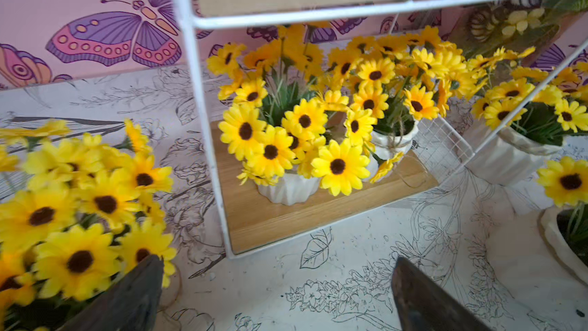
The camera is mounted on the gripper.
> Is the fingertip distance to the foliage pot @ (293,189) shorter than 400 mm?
Yes.
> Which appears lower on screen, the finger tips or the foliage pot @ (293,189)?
The finger tips.
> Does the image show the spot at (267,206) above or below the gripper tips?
Above.
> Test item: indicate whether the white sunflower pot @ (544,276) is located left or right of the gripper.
Right.
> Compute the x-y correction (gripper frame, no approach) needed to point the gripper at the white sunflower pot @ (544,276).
Right by 26.5 cm / down by 12.9 cm.
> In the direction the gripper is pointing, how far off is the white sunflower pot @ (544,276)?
8.3 cm.
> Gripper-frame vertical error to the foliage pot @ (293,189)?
Down by 7.5 cm.
